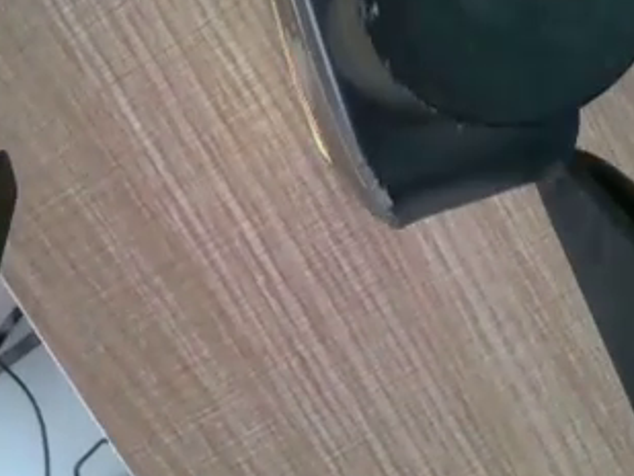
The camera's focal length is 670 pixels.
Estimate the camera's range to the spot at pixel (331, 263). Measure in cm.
20.6 centimetres
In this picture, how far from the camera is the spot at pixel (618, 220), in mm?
106 millimetres
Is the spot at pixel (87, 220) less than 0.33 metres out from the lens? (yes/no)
yes
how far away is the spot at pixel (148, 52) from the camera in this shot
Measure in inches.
7.5 inches
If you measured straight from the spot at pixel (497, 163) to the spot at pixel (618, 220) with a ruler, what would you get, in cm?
2.3 centimetres
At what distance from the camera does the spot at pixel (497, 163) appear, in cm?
9.7 centimetres
